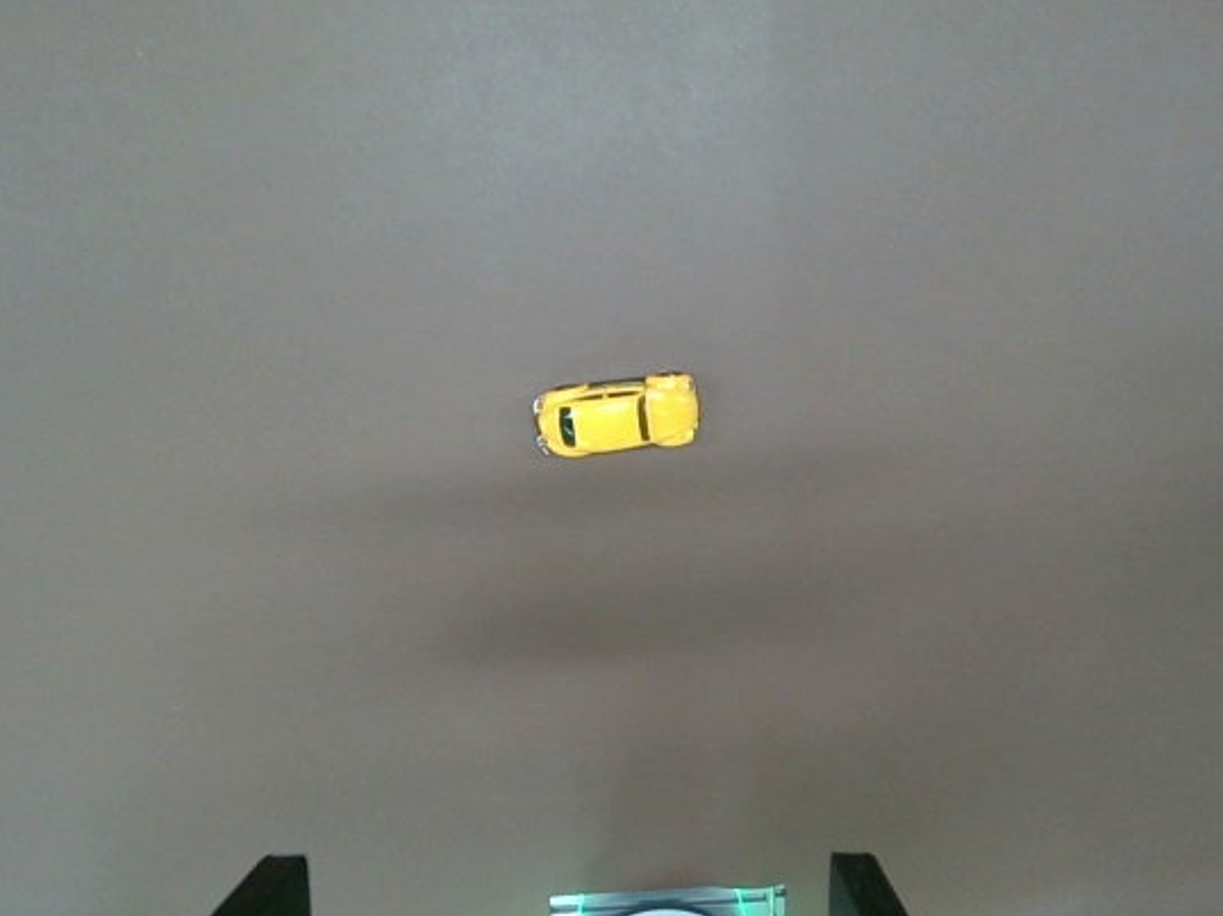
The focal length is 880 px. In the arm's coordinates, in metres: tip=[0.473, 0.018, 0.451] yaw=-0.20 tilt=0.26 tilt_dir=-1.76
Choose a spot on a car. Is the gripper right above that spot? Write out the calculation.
Car: at (633, 412)
Where the gripper would land: (608, 403)
Gap right in the picture ≈ 0.016 m
Gap up in the picture ≈ -0.006 m
Picture right, in the arm's axes = (cos(yaw), sin(yaw)) = (cos(-0.20), sin(-0.20)) = (0.980, -0.199)
Picture up, in the arm's axes = (-sin(yaw), cos(yaw)) = (0.199, 0.980)
Move = gap right × picture right + gap up × picture up = 0.016 × (0.980, -0.199) + (-0.006) × (0.199, 0.980) = (0.014, -0.009) m
Target = tip + move = (0.473, 0.018) + (0.014, -0.009) = (0.487, 0.009) m
Length of the move = √(0.014² + (-0.009)²) = 0.017 m
Lined up (within 0.02 m)? 0.017 < 0.02, so yes
